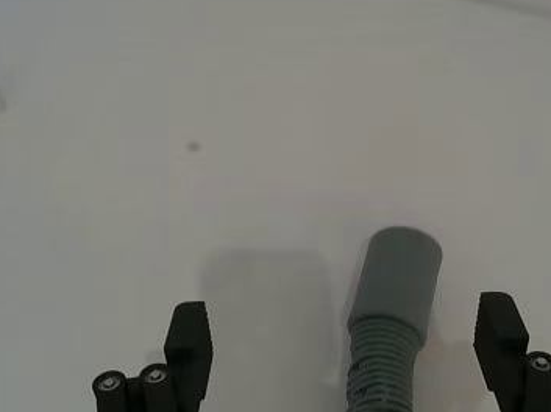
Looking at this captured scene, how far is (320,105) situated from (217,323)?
115 millimetres

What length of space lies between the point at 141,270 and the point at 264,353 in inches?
2.31

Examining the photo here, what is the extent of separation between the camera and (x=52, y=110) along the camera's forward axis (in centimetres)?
28.8

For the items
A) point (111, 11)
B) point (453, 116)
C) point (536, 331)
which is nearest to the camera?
point (536, 331)

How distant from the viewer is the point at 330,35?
31.0 cm

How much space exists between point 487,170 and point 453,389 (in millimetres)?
100

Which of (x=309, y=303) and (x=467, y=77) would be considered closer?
(x=309, y=303)

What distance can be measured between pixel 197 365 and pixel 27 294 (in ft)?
0.34

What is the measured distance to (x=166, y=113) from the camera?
0.932ft

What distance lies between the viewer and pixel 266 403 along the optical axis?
20.2 centimetres

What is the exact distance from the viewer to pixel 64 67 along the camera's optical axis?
0.30 meters

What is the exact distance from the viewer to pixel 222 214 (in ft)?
0.82

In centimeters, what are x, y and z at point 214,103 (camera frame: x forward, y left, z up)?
(28.6, 2.7, 4.6)

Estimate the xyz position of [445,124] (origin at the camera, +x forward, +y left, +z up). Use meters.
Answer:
(0.273, -0.076, 0.037)

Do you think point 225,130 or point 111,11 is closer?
point 225,130

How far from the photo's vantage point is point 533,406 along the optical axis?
0.14 meters

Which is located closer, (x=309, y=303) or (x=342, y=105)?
(x=309, y=303)

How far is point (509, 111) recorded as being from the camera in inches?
10.86

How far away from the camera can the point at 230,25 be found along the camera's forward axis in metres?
0.32

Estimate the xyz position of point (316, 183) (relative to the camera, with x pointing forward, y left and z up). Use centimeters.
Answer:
(25.7, -1.7, 0.9)

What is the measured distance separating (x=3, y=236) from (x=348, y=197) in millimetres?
138

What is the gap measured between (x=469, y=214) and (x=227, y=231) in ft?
0.32

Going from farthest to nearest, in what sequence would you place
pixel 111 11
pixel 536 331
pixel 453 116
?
1. pixel 111 11
2. pixel 453 116
3. pixel 536 331
